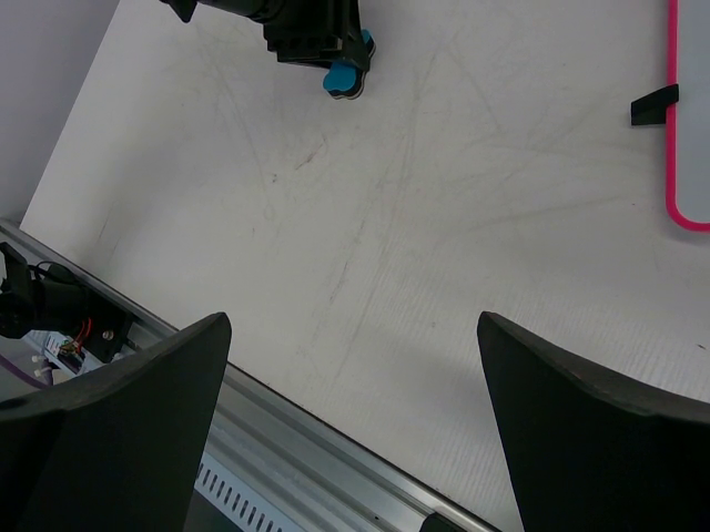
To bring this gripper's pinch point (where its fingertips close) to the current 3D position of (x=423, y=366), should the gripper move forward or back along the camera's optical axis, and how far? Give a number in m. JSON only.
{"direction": "forward", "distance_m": 0.223}

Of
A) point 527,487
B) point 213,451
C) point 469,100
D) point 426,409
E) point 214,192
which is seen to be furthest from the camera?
point 214,192

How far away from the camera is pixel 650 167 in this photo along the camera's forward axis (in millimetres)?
327

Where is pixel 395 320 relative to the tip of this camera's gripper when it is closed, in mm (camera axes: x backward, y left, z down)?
(-241, -37, 27)

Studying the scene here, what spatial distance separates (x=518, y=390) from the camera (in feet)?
0.372

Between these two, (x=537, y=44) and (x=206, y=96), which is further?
(x=206, y=96)

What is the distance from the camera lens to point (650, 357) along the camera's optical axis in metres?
0.304

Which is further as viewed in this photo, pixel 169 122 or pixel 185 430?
pixel 169 122

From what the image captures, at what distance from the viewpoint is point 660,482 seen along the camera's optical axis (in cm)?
6.1

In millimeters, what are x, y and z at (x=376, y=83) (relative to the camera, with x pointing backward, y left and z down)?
(-452, -21, -197)

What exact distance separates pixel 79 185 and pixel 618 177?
69.9 cm

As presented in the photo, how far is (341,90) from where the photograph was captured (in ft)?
1.464

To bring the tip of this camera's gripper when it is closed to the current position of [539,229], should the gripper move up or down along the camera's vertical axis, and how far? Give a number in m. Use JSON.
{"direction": "up", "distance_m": 0.052}

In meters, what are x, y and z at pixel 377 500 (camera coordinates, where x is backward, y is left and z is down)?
(-0.364, -0.018, 0.193)

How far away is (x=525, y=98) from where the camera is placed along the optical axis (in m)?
0.380

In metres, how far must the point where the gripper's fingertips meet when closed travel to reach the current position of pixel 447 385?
0.237

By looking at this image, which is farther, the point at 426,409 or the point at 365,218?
the point at 365,218

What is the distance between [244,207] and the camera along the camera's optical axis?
496mm

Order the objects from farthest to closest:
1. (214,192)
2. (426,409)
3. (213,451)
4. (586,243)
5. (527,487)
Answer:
(214,192), (213,451), (426,409), (586,243), (527,487)

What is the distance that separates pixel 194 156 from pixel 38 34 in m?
0.402

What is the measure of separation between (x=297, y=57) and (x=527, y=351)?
0.372m

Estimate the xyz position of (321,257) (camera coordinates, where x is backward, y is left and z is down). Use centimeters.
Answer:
(-43.8, 3.5, -1.4)

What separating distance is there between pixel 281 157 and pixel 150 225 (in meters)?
0.209

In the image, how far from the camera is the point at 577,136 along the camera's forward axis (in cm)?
35.5

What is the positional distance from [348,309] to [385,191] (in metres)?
0.120

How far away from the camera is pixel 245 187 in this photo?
0.501 meters

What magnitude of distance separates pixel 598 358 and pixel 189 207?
466 mm
